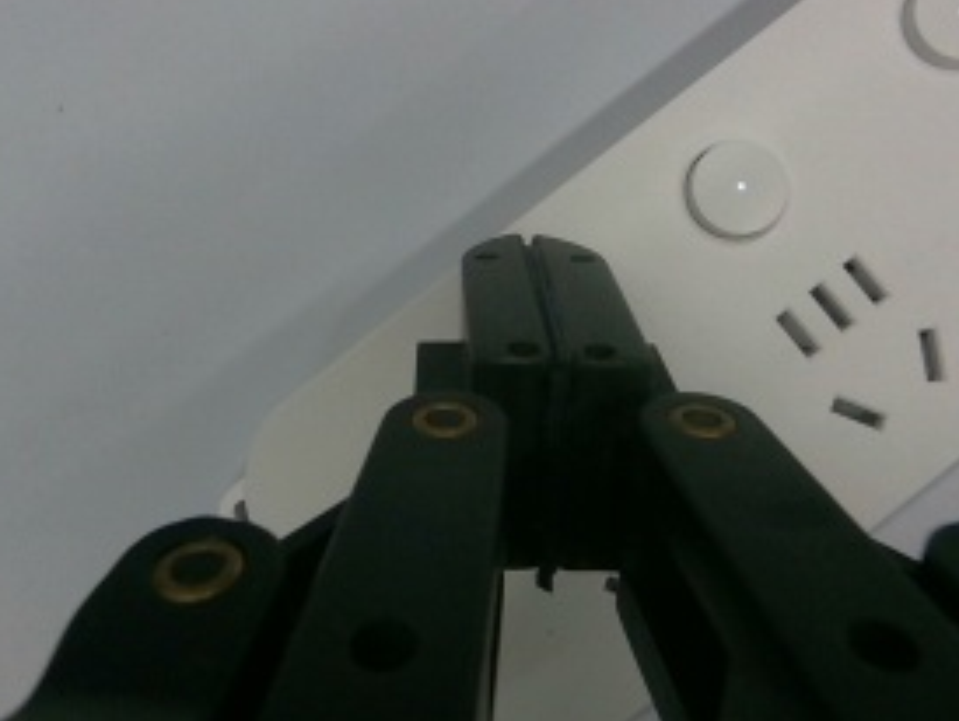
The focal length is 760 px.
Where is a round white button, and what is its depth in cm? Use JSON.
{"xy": [736, 190], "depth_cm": 11.1}
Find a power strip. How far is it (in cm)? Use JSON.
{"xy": [852, 250], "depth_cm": 11.1}
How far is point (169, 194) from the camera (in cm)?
14.9
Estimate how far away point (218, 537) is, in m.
0.063
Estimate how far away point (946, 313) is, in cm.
11.0
